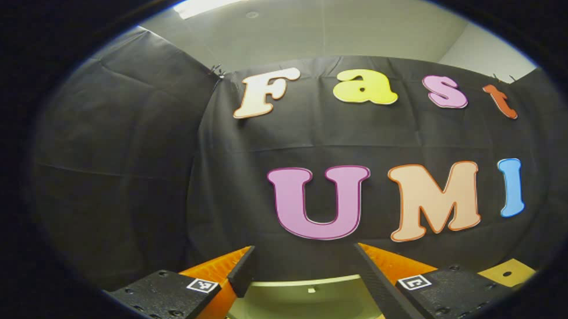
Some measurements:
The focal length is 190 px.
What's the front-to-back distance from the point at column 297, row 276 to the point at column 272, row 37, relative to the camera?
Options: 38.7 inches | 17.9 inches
17.9 inches
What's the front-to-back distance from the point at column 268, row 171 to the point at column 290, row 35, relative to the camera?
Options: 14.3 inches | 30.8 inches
14.3 inches
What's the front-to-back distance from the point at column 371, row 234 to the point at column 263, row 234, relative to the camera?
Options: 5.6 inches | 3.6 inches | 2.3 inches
5.6 inches
